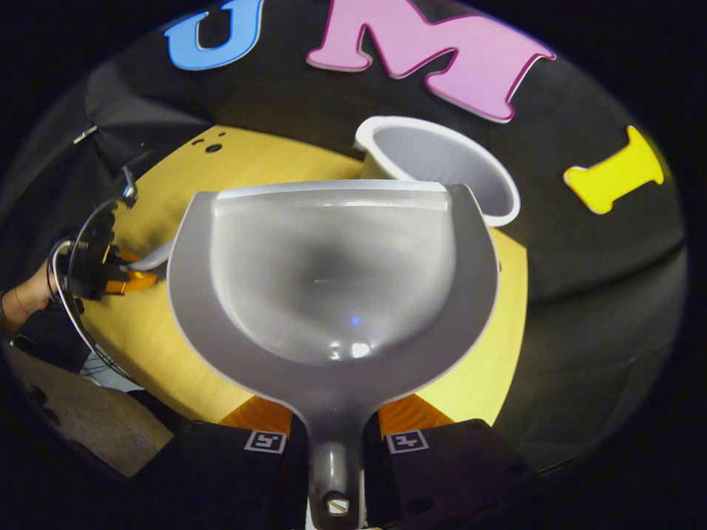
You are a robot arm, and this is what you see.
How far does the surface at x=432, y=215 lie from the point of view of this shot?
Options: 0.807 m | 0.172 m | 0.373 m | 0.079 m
0.172 m
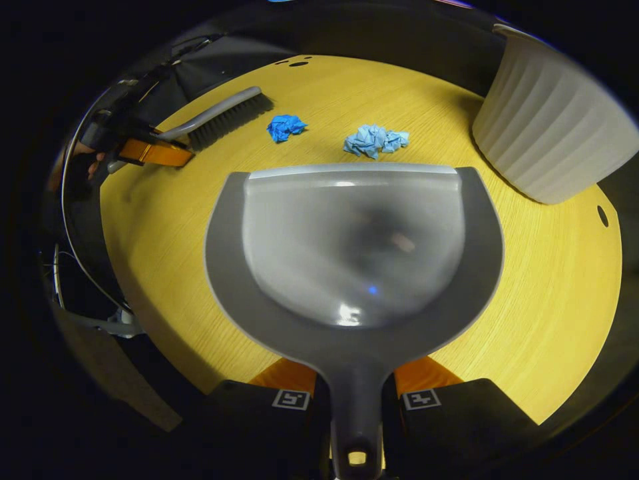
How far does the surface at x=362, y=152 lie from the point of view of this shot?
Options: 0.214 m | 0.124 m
0.214 m
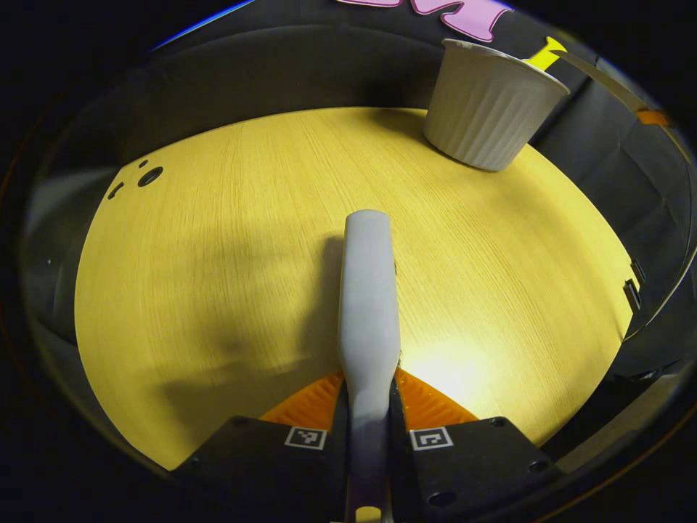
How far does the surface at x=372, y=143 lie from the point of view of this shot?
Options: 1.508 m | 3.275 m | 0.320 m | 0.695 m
0.320 m
